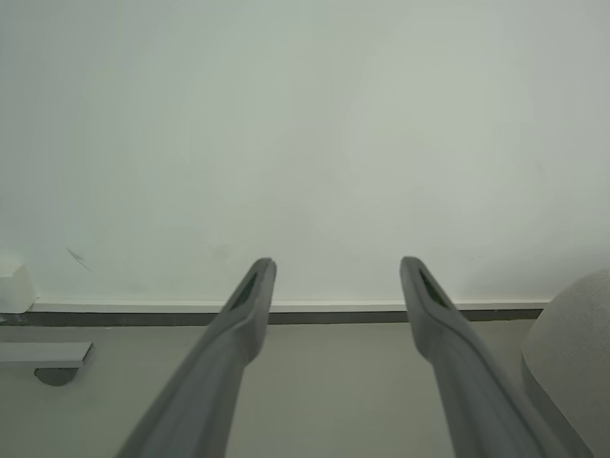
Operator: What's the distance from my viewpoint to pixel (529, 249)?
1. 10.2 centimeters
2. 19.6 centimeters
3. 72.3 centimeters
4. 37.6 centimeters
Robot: 3
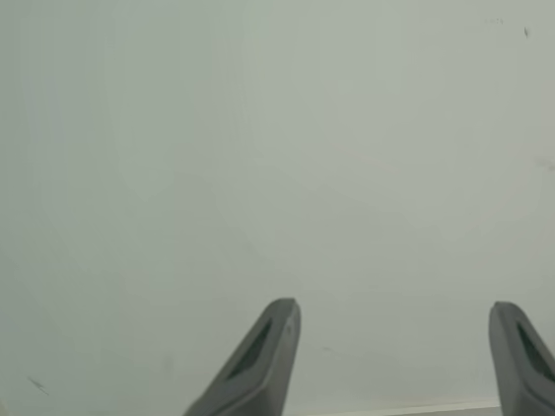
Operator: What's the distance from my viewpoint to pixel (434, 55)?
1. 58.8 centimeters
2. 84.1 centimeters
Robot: 1
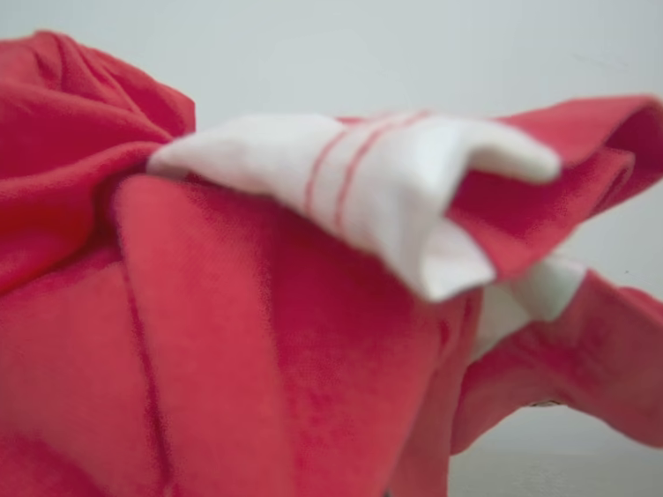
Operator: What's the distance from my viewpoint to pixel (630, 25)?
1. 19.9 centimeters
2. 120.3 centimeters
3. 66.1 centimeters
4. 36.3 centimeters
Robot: 3
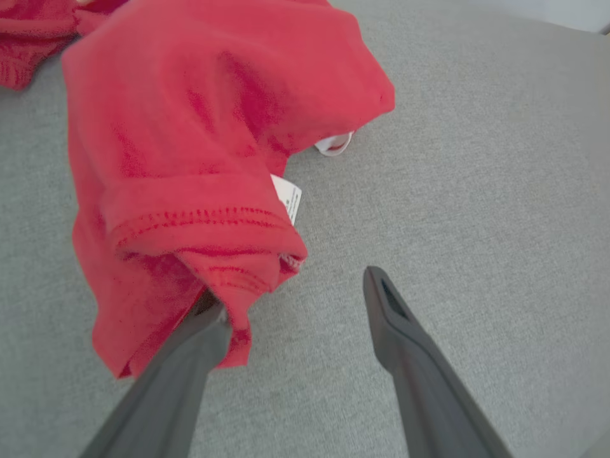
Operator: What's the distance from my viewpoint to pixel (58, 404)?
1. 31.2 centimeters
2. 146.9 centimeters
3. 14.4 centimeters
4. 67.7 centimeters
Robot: 3
